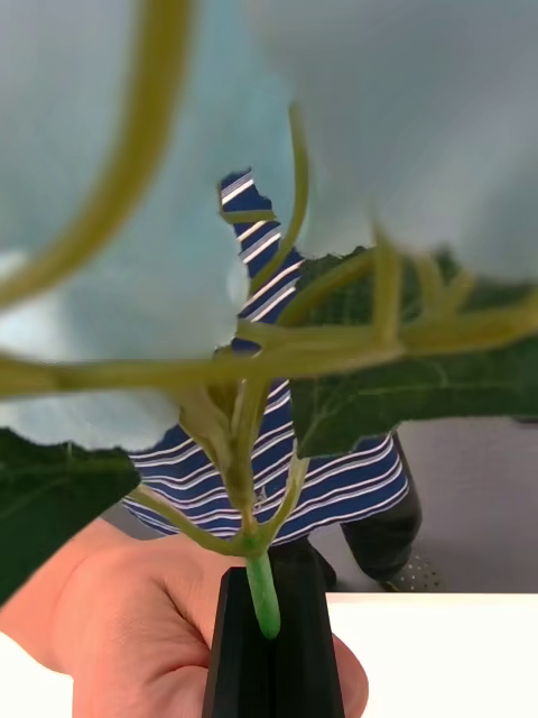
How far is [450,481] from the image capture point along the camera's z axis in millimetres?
1288

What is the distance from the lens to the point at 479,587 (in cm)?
107.9

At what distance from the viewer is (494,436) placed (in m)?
1.333

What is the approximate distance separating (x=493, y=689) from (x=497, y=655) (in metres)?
0.026

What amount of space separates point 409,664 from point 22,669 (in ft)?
1.459

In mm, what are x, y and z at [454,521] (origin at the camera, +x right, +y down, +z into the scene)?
(527, 443, 1207)

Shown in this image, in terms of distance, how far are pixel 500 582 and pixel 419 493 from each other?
0.981 feet

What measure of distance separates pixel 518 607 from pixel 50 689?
1.652 ft

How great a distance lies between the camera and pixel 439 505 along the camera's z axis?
4.102 feet

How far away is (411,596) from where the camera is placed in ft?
1.447

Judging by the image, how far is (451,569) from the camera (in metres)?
1.128

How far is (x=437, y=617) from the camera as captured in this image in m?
0.420

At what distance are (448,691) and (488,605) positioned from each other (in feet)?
0.274

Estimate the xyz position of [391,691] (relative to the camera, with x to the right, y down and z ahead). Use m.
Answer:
(0.116, 0.298, 0.392)

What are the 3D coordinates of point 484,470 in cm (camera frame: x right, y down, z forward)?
(64.4, 32.0, 127.3)

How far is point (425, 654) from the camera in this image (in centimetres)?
40.2

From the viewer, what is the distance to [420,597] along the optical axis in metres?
0.438
